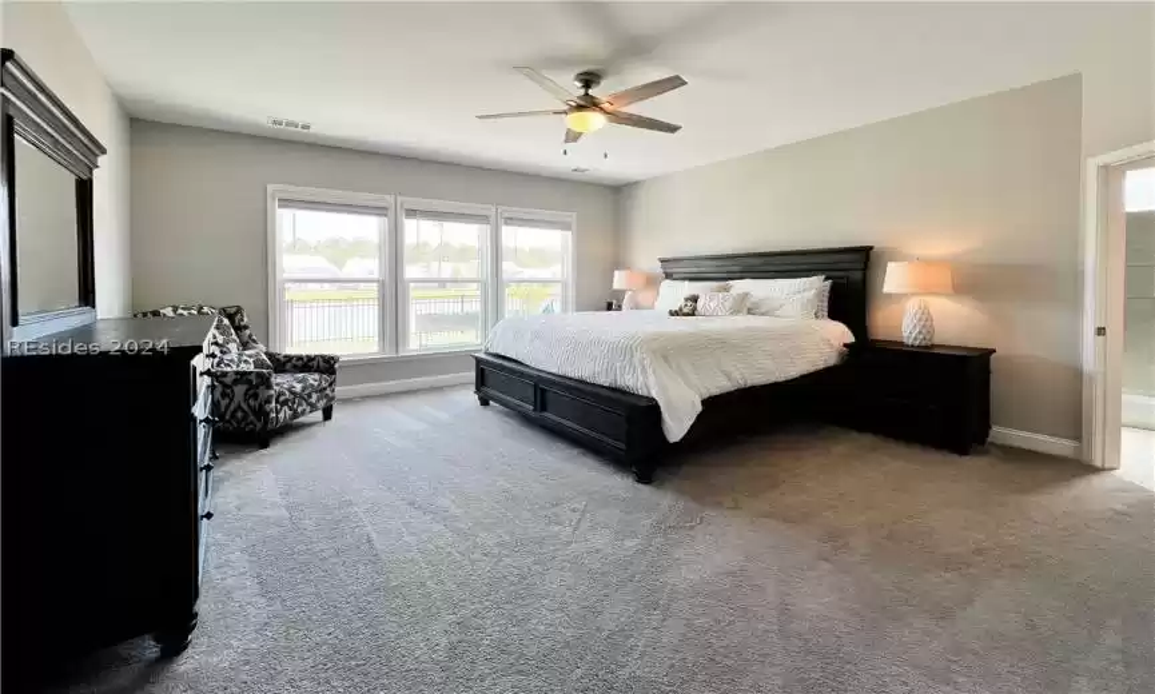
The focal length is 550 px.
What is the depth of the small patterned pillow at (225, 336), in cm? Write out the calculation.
Endpoints: (223, 315), (223, 354)
Real span ≈ 29.5 cm
Span in pixels = 354 − 315 = 39 px
Distance from the camera = focal length × real span / span in pixels = 550 × 29.5 / 39 = 416.0 cm
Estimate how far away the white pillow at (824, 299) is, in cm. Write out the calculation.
Endpoints: (826, 279), (821, 318)
Real span ≈ 34.7 cm
Span in pixels = √((826 − 821)² + (318 − 279)²) = 39 px
Distance from the camera = focal length × real span / span in pixels = 550 × 34.7 / 39 = 489.4 cm
